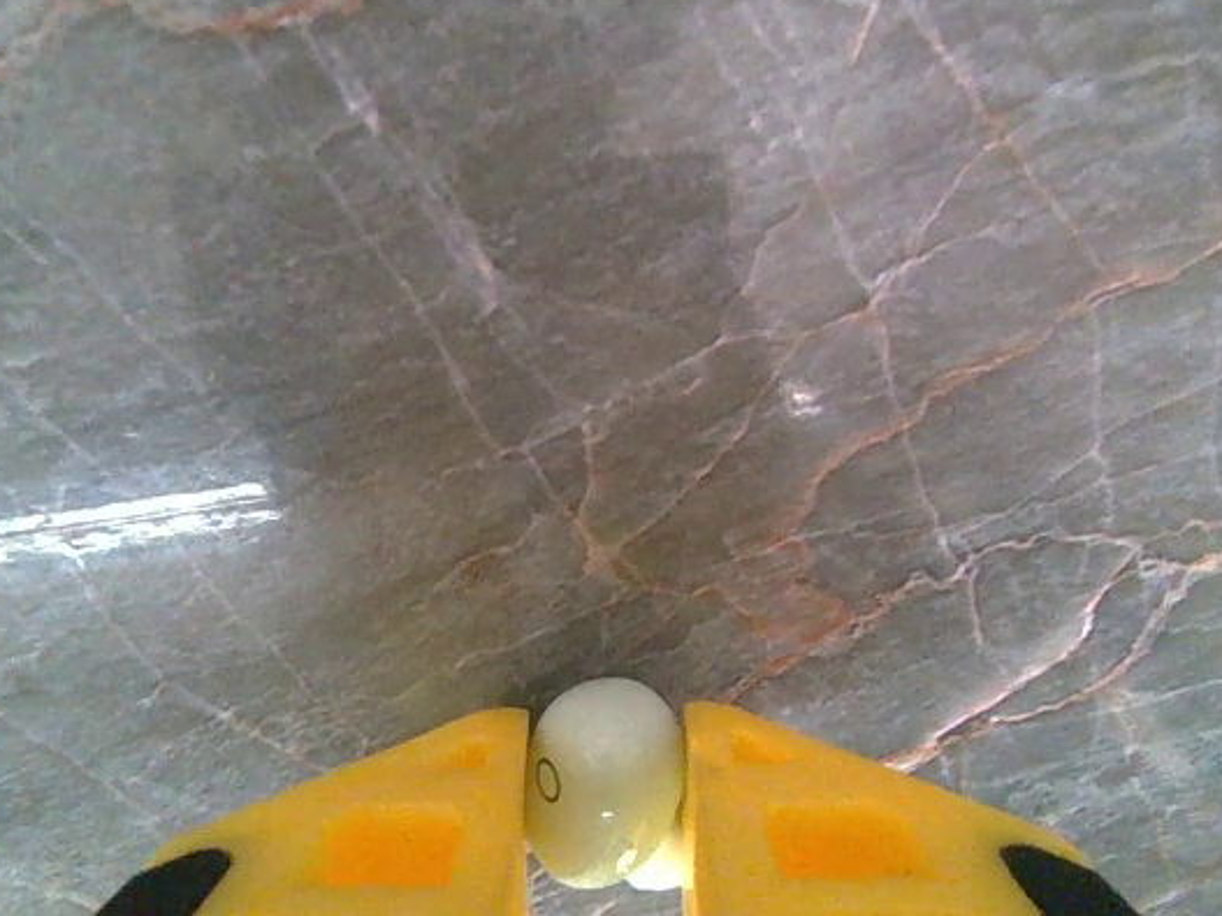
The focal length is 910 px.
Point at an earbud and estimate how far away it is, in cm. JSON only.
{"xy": [601, 775], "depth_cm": 8.2}
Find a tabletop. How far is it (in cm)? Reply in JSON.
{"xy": [557, 207], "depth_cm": 7.0}
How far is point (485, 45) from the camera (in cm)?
6.4
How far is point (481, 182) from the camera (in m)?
0.069
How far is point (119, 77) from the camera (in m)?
0.062
